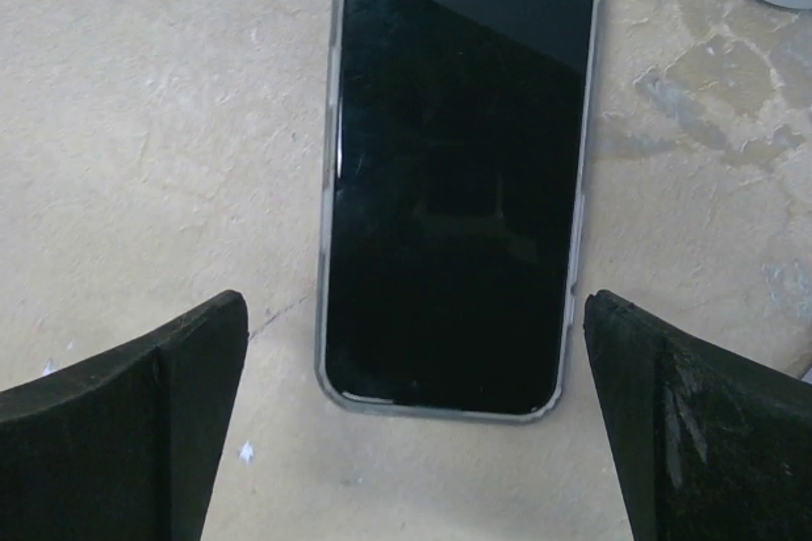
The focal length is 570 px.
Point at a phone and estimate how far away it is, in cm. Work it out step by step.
Location: (463, 38)
Edge pixels: (326, 155), (582, 173)
Size in the image = √((582 - 326)² + (173 - 155)²) = 257 px
Real size ≈ 7.3 cm
Depth = focal length · real size / size in the image = 570 · 7.3 / 257 = 16.2 cm
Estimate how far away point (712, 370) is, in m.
0.09
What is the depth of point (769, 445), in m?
0.07
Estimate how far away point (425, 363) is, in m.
0.17
